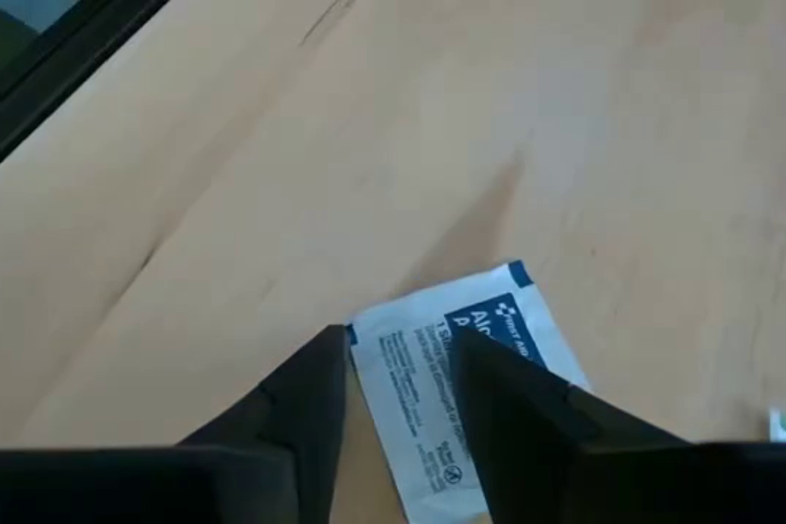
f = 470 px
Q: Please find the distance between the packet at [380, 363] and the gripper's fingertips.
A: 8 mm
